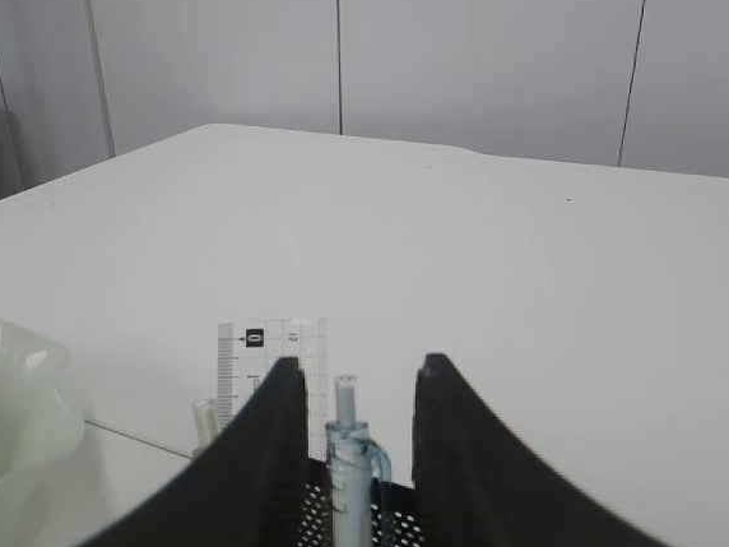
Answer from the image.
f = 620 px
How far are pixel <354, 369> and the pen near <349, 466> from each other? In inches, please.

10.7 inches

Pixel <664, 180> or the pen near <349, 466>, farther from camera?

Pixel <664, 180>

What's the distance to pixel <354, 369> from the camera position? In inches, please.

15.4 inches

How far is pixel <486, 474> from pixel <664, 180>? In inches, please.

27.4 inches

